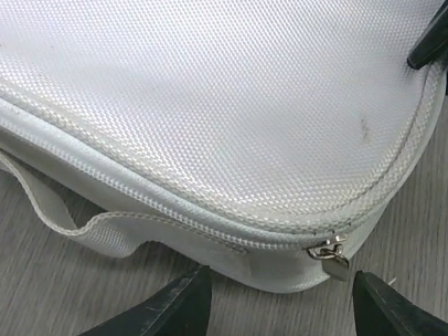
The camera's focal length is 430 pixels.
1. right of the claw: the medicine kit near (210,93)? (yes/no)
no
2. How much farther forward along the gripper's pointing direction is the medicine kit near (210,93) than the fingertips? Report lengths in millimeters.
38
